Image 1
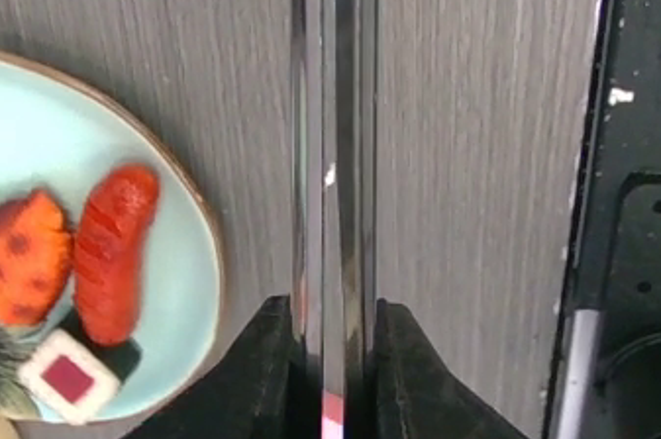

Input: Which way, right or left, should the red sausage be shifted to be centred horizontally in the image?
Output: right
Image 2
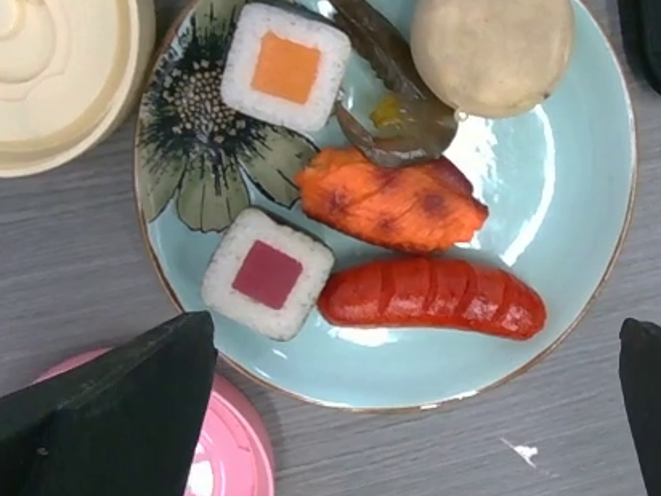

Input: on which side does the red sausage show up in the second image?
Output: right
